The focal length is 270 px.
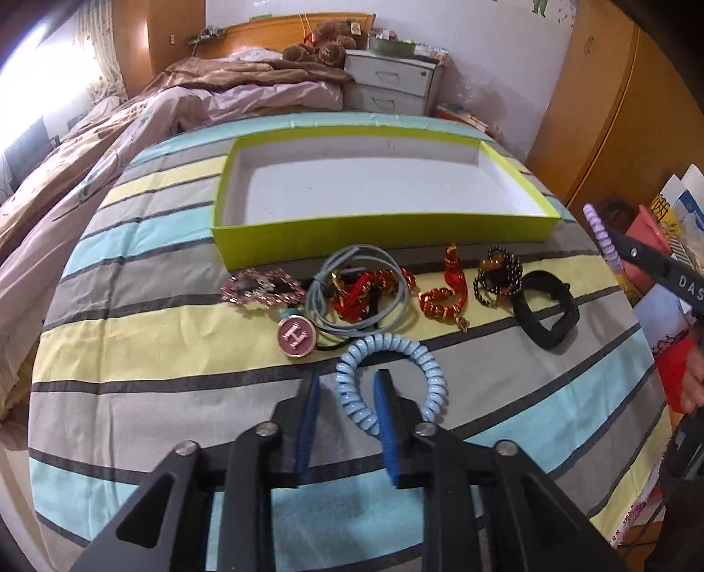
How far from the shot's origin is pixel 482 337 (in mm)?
148

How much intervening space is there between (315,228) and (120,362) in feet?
0.472

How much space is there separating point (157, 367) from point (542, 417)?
223 millimetres

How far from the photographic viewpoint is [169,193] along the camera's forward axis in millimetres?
206

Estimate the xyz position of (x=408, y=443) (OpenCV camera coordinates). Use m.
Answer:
(0.018, 0.041, 0.073)

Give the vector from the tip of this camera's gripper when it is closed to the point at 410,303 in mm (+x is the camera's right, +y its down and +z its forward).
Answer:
(37, -37, 28)

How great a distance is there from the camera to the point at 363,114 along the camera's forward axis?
0.332 meters

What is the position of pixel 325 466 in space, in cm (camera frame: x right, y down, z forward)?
(-1.1, 7.1, 10.6)

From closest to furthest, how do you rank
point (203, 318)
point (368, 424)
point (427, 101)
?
point (368, 424)
point (203, 318)
point (427, 101)

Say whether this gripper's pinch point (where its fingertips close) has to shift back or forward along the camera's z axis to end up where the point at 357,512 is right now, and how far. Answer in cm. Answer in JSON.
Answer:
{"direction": "back", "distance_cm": 3.6}

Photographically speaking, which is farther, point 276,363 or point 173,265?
point 173,265

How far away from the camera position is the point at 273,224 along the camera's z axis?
13.6cm

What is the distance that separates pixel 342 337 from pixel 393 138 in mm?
230

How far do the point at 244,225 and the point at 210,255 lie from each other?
0.162 feet

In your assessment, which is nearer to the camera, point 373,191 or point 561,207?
point 373,191

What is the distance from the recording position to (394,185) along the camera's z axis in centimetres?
22.2

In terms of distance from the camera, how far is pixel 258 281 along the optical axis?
14.6 cm

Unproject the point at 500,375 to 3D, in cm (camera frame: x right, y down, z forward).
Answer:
(8.8, 3.9, 13.5)

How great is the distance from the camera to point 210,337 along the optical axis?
0.436ft

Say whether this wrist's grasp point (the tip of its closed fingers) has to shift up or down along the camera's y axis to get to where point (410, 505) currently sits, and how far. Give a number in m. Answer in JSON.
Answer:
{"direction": "down", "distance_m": 0.055}

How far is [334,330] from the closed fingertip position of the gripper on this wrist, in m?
0.025

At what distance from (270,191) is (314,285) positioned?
0.373ft

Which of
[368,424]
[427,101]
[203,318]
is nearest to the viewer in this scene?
[368,424]

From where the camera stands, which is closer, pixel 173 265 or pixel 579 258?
pixel 173 265

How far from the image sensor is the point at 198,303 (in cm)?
14.3

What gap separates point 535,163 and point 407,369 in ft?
4.953

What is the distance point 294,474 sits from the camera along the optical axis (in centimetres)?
6.4
